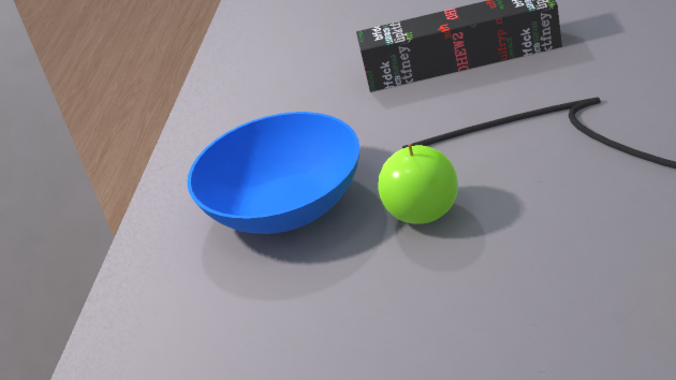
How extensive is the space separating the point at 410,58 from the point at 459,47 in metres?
0.05

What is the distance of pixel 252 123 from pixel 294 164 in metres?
0.05

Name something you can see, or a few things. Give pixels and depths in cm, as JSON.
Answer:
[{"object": "bowl", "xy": [275, 172], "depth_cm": 97.4}, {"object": "box", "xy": [460, 39], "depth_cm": 103.3}]

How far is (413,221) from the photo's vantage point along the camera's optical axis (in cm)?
86.8

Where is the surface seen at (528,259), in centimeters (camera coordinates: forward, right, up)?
(82.7, 13.9, -5.0)

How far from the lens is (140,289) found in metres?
0.90

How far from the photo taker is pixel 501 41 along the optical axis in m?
1.04

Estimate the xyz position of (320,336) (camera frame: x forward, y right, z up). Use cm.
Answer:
(80.9, -1.3, -10.4)

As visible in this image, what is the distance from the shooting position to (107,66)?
2.85m

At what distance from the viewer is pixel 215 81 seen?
3.730ft

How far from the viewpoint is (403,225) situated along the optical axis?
0.89m

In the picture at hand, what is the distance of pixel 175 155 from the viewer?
1042 mm

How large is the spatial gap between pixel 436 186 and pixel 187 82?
15.25 inches

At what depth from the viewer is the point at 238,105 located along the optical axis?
1.09 m
